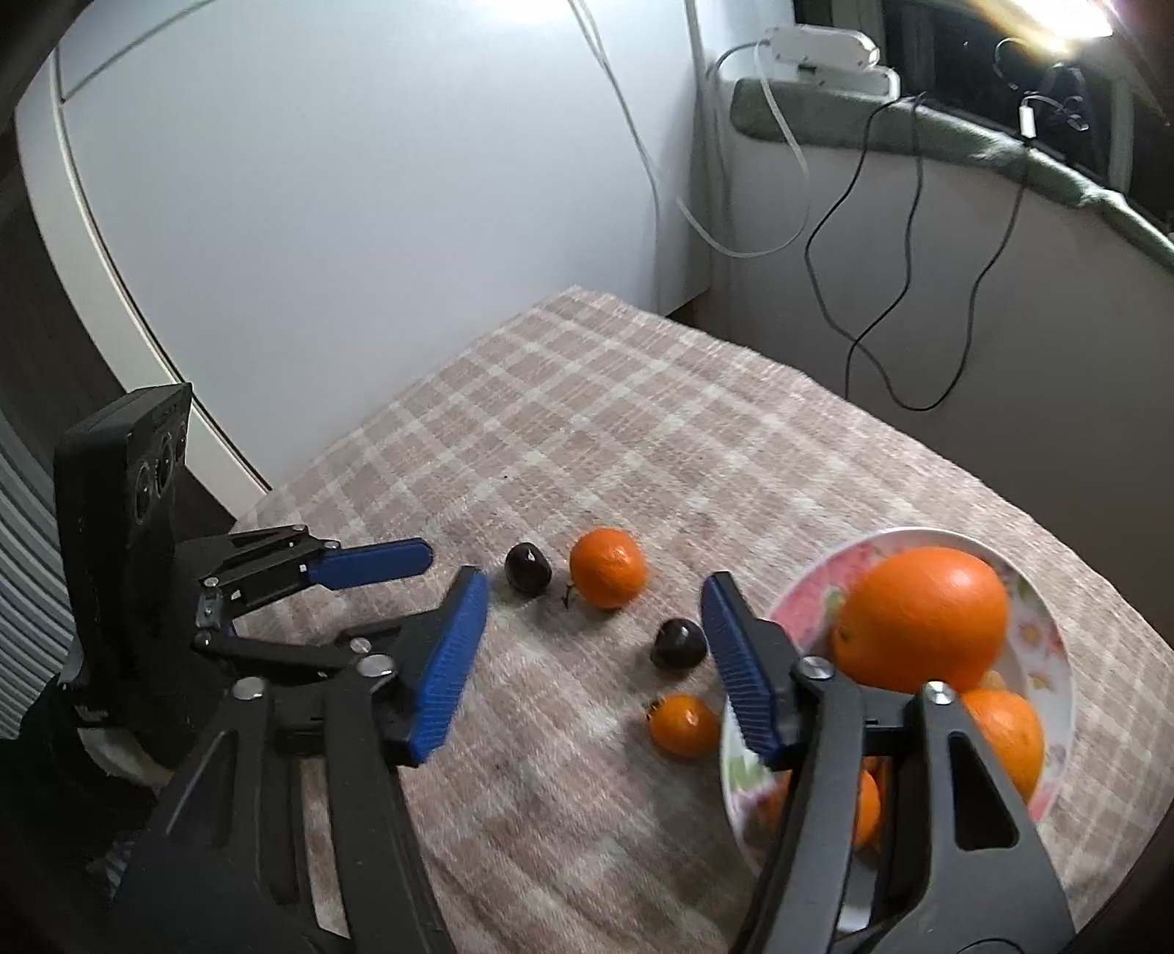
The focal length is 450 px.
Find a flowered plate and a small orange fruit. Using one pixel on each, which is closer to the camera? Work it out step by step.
Flowered plate: at (800, 604), depth ≈ 16.5 cm
Small orange fruit: at (609, 571), depth ≈ 19.4 cm
Comparison: 16.5 < 19.4
Closer to the camera: flowered plate
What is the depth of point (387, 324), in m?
0.34
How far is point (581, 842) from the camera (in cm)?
13.6
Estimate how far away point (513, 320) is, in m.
0.40
